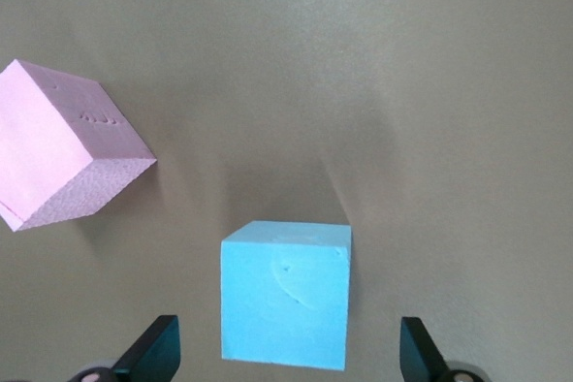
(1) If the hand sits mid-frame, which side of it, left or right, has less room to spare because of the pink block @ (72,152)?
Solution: Left
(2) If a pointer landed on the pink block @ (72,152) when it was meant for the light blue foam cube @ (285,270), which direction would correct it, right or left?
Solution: Right
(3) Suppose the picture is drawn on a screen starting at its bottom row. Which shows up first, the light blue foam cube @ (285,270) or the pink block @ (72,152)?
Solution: The light blue foam cube
